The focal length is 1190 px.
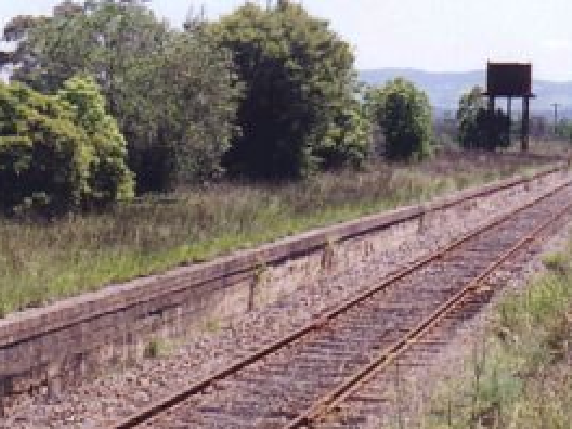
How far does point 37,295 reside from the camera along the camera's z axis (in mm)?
12909

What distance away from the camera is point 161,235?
18.7 meters

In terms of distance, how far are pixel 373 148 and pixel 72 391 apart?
3798 cm

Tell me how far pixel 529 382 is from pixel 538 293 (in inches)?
222

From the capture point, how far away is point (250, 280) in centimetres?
1789

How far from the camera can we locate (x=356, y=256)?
76.5 feet

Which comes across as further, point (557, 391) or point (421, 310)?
point (421, 310)

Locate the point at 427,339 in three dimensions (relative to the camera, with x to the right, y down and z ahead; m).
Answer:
(1.80, 1.59, 15.15)

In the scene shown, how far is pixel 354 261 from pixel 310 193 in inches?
263

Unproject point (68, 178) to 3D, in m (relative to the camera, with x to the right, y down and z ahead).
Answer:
(-3.56, -0.58, 19.37)

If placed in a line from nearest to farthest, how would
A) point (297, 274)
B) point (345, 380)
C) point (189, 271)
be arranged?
point (345, 380), point (189, 271), point (297, 274)

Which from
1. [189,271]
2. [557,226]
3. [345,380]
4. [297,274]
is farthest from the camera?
[557,226]

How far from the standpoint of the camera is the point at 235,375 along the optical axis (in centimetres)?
1302

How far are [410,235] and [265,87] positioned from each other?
7961 millimetres

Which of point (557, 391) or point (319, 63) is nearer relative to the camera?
point (557, 391)

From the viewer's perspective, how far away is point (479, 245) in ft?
83.6

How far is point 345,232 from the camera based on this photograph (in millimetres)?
22932

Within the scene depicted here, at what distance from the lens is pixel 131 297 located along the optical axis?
45.5 ft

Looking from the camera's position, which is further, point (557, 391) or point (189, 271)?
point (189, 271)

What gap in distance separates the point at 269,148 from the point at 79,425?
23481 mm

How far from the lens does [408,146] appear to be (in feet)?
182

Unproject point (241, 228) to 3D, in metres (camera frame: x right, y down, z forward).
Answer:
(-0.80, 0.26, 21.33)

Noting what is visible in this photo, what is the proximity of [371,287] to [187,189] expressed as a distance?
343 inches
